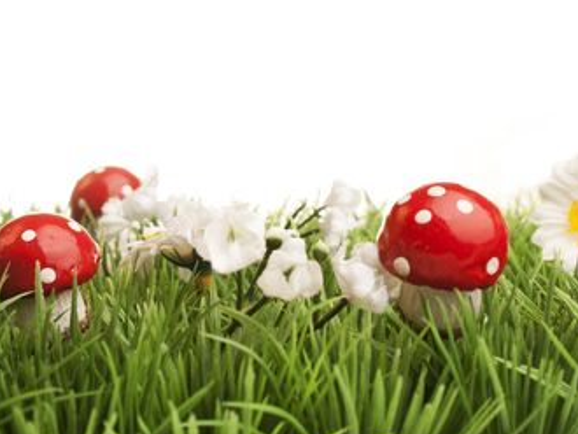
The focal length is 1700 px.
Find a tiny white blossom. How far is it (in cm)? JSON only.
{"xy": [365, 279], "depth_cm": 44.5}
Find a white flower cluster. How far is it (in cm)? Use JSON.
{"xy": [249, 242], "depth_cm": 44.6}
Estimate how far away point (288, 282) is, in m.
0.445
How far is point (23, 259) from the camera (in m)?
0.484
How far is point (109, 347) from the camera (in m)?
0.428
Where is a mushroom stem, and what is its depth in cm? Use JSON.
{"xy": [435, 305], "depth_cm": 45.5}
